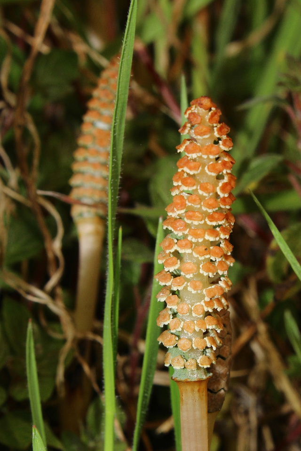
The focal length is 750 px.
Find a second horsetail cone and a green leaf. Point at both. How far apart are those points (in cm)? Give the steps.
Second horsetail cone: at (197, 246), depth ≈ 8.6 cm
Green leaf: at (34, 383), depth ≈ 9.6 cm
Gap in the image plane ≈ 2.7 cm
Depth gap = 9.6 − 8.6 = 1.0 cm
Straight-line distance = √(gap in the image plane² + depth gap²) = √(2.7² + 1.0²) = 2.9 cm
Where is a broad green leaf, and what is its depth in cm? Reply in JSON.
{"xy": [149, 346], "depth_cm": 9.6}
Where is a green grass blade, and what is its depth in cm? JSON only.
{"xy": [116, 293], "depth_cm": 9.6}
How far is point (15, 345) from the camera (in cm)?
11.8
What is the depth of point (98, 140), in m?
0.12
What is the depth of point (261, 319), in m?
0.14
